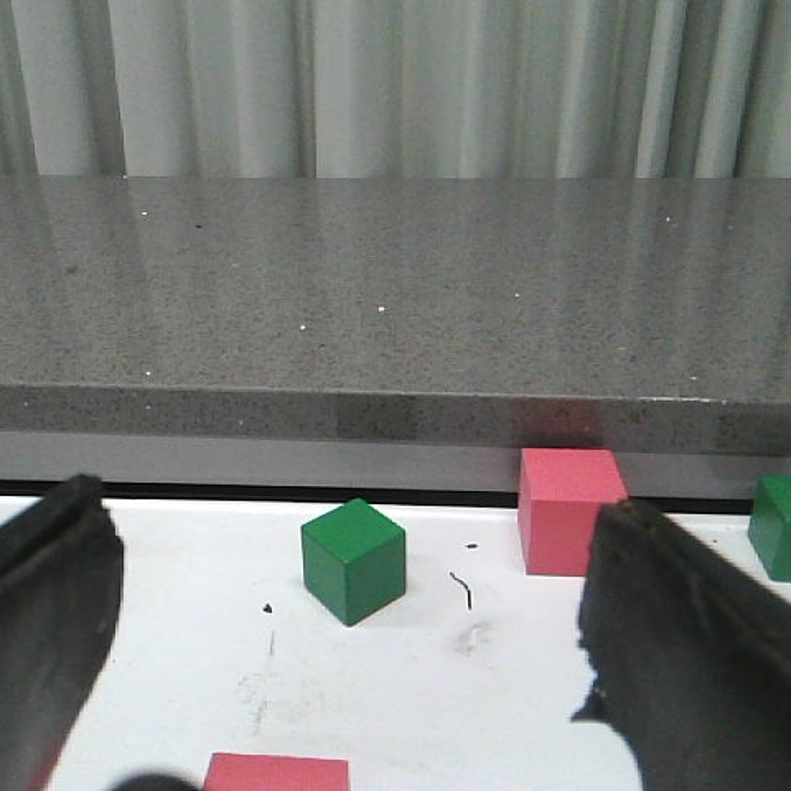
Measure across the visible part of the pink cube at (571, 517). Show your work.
True span ≈ 8.2 cm
Endpoints: (571, 449), (571, 574)
Span in the image = 574 - 449 = 125 px
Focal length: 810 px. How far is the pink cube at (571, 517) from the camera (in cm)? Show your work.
Depth = focal length × true span / span in the image = 810 × 8.2 / 125 = 53.1 cm
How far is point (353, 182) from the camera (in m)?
1.12
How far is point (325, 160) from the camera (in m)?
1.16
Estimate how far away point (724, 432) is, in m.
0.55
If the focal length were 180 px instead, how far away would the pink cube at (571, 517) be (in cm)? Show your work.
Depth = focal length × true span / span in the image = 180 × 8.2 / 125 = 11.8 cm
